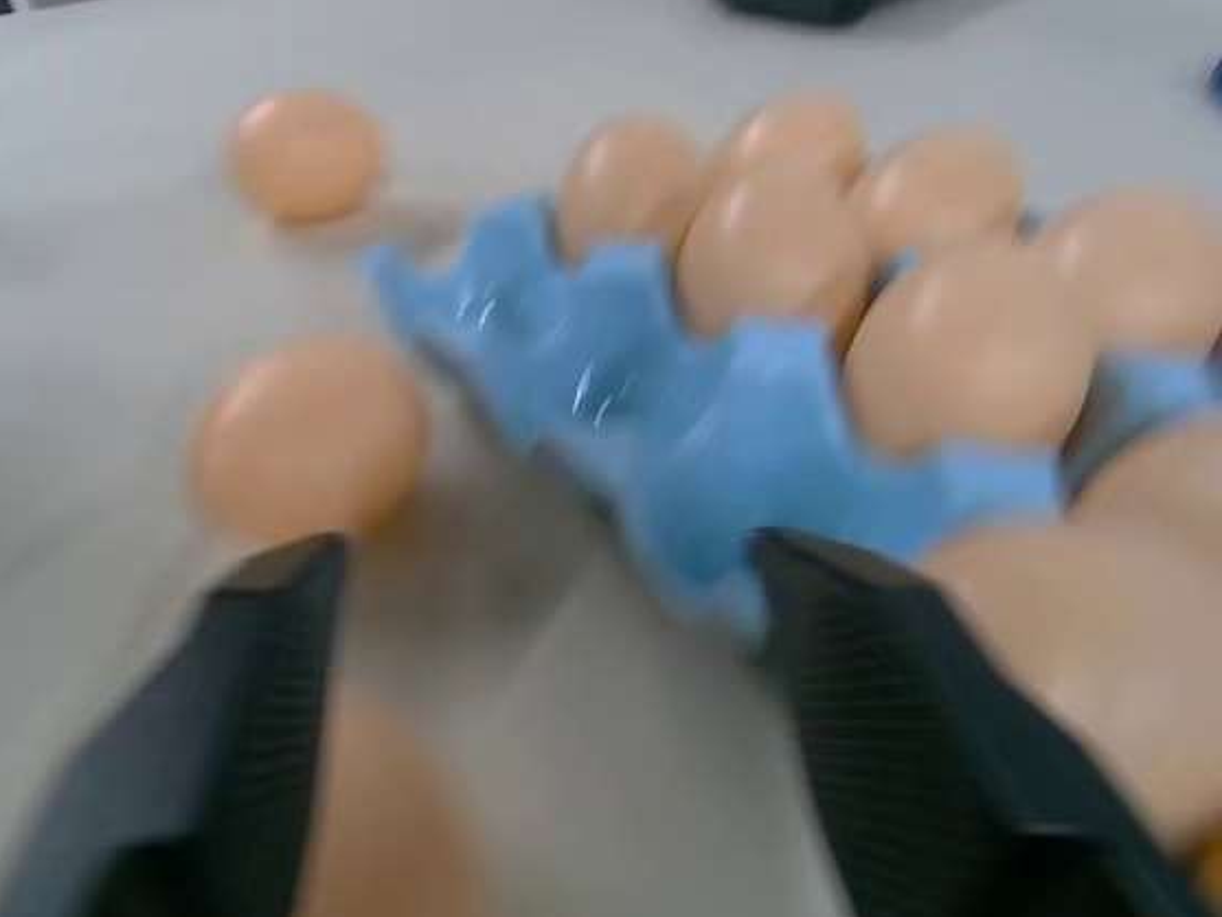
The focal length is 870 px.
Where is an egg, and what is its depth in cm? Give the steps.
Location: (970, 349)
Endpoints: (850, 352), (1092, 341)
Apparent size = √((1092 - 850)² + (352 - 341)²) = 242 px
True size ≈ 4.3 cm
Distance from the camera = focal length · true size / apparent size = 870 · 4.3 / 242 = 15.5 cm
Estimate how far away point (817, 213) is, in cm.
18.8
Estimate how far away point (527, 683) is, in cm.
15.7
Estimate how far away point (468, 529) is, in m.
0.19
